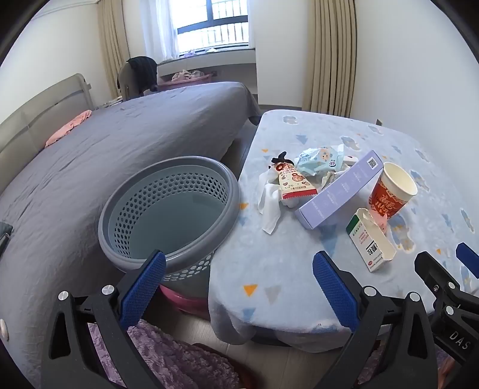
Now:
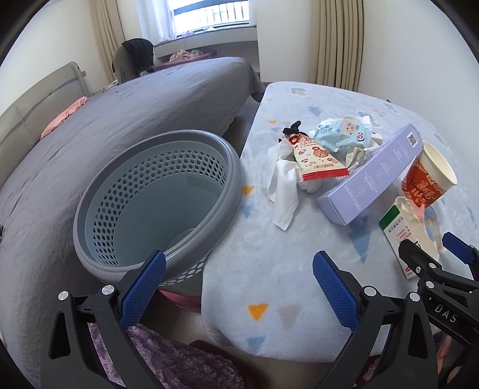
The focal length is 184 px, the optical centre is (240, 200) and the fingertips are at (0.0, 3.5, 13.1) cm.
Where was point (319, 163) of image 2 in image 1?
[295, 185]
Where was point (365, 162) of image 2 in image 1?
[331, 183]
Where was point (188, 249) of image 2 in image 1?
[198, 247]
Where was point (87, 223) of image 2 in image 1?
[110, 229]
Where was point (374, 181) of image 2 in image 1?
[336, 197]
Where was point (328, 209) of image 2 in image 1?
[301, 219]
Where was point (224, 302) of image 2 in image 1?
[226, 283]
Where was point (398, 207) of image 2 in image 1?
[358, 215]
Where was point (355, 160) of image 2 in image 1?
[329, 181]
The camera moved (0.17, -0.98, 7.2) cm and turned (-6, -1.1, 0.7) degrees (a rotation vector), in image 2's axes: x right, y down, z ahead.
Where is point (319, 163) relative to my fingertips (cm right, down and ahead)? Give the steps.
Same point in image 1: (295, 185)
Lens distortion: too large to triangulate
Depth ≈ 17.0 cm
Right of the camera ≈ 8.0 cm
Down from the camera ≈ -3.8 cm
From the fingertips = (right, down, depth) − fingertips = (8.0, -3.8, 17.0) − (0.0, 3.5, 13.1) = (8.0, -7.3, 3.9) cm
If I closed now, would that point be between the fingertips? no
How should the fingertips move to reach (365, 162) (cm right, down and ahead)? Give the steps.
Same point in image 1: (331, 183)
Lens distortion: too large to triangulate
Depth ≈ 15.6 cm
Right of the camera ≈ 13.0 cm
Down from the camera ≈ -4.0 cm
From the fingertips = (right, down, depth) − fingertips = (13.0, -4.0, 15.6) − (0.0, 3.5, 13.1) = (13.0, -7.5, 2.5) cm
If I closed now, would that point be between the fingertips? no
